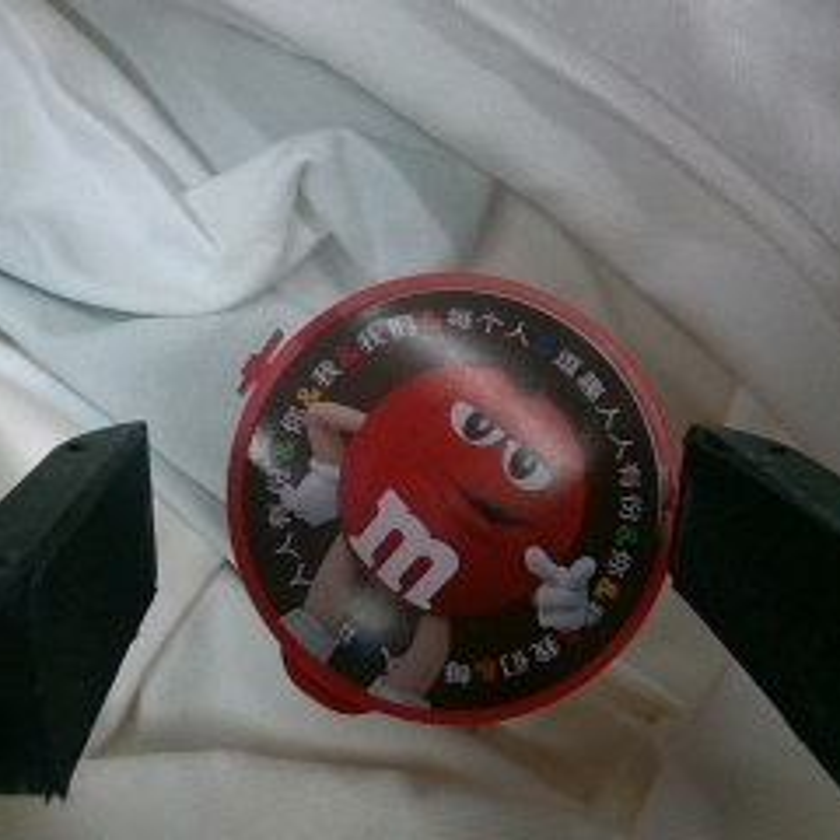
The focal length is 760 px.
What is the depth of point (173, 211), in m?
0.174
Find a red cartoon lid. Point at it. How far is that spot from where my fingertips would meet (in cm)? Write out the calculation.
Where the fingertips would meet: at (405, 463), depth ≈ 11.2 cm
Red cartoon lid: at (453, 477), depth ≈ 10.4 cm
Forward = object depth - fingertip depth = 10.4 - 11.2 = -0.8 cm
Right of the fingertips ≈ 0.6 cm
Down from the fingertips ≈ 0.1 cm
Straight-line distance = √(forward² + right² + down²) = √((-0.8)² + 0.6² + 0.1²) = 1.0 cm
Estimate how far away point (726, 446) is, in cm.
8.5
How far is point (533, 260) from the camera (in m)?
0.177
